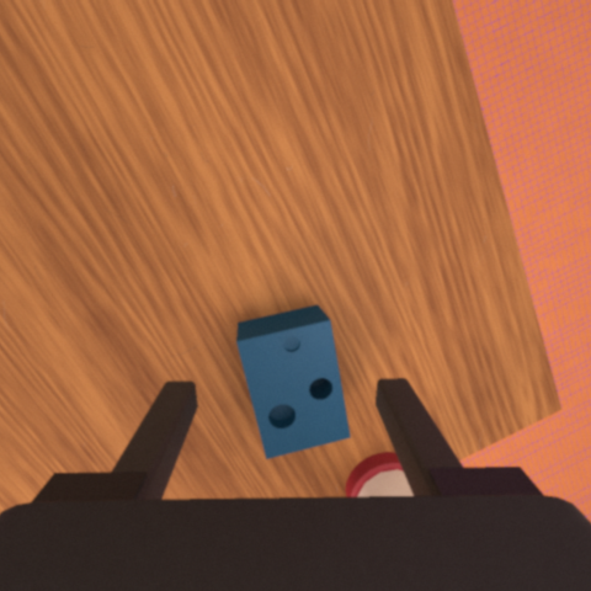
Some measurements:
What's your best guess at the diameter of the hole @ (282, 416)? ~0.024 m.
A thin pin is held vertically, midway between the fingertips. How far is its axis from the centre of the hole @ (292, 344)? ~0.051 m.
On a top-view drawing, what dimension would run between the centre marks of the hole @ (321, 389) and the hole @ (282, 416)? ~0.043 m.
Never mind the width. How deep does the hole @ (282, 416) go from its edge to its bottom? ~0.013 m.
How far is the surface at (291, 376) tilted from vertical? ~90°.
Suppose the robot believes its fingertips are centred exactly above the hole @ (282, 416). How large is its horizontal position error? ~0.115 m.
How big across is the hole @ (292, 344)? ~0.014 m.
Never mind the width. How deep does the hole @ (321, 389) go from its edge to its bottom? ~0.025 m.
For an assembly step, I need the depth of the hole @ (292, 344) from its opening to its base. ~0.004 m.
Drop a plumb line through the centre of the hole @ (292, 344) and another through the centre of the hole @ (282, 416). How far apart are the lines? ~0.069 m.
